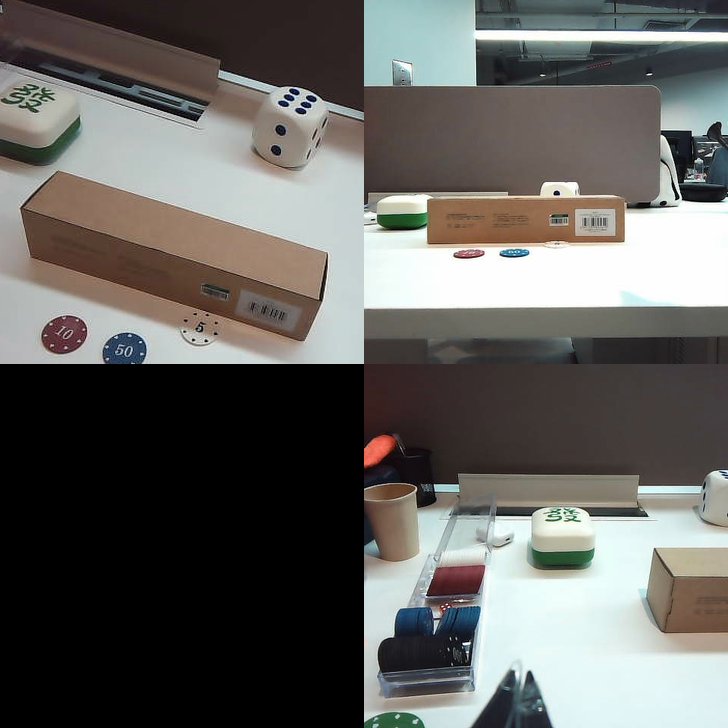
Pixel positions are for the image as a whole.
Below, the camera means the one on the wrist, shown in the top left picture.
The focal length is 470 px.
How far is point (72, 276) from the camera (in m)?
0.48
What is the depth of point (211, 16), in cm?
72.1
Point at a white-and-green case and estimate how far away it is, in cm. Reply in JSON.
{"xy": [31, 121], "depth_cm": 54.3}
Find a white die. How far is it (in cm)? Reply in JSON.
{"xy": [291, 127], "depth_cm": 61.8}
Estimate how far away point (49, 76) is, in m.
0.72
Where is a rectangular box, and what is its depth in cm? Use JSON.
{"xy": [174, 255], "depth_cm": 43.4}
